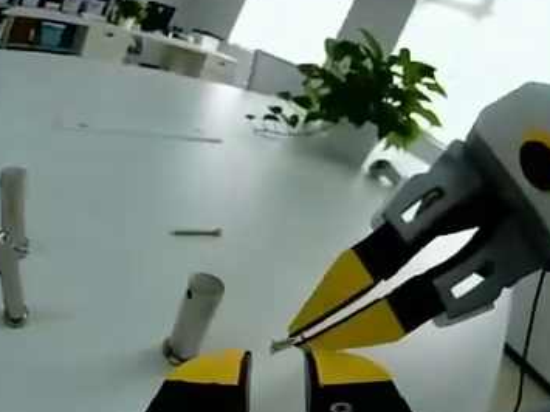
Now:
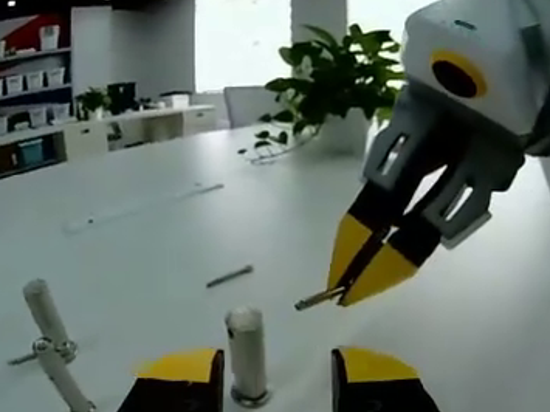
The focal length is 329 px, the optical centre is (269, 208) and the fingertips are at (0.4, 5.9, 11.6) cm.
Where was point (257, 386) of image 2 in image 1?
[192, 350]
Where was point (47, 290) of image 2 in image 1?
[23, 181]
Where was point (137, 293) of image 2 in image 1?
[104, 214]
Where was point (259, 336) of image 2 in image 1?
[214, 306]
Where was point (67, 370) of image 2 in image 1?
[17, 270]
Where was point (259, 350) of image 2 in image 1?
[208, 318]
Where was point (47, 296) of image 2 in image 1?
[21, 187]
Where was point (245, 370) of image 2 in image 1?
[188, 332]
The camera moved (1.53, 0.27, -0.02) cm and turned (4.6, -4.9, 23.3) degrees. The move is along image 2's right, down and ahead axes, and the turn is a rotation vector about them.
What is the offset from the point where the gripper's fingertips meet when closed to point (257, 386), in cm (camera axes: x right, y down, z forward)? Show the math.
Same point in image 1: (192, 350)
Lens distortion: significant, but it mostly cancels in the depth
With the camera's turn undone = (192, 350) rotated by (-4.6, 4.9, -23.3) degrees = (287, 395)
Shift in x = 287 - 257 = 30 px
Pixels from centre = 287 - 269 = 18 px
Depth = (focal length · move right - pixels from centre · move ahead) / shift = (329 · 1.53 - 18 · (-0.02)) / 30 = (503.37 - (-0.36)) / 30 = 503.73 / 30 = 16.8 cm
Right of the camera ≈ -0.7 cm
Down from the camera ≈ 10.2 cm
From the fingertips = (right, down, depth) - fingertips = (-0.7, 10.2, 16.8) - (0.4, 5.9, 11.6) = (-1.1, 4.3, 5.2) cm
Between the fingers? no
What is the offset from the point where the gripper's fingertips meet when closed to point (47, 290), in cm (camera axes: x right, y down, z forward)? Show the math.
Same point in image 1: (23, 181)
Lens distortion: too large to triangulate
Depth ≈ 18.5 cm
Right of the camera ≈ -15.4 cm
Down from the camera ≈ 5.7 cm
From the fingertips = (right, down, depth) - fingertips = (-15.4, 5.7, 18.5) - (0.4, 5.9, 11.6) = (-15.8, -0.2, 6.9) cm
Between the fingers? no
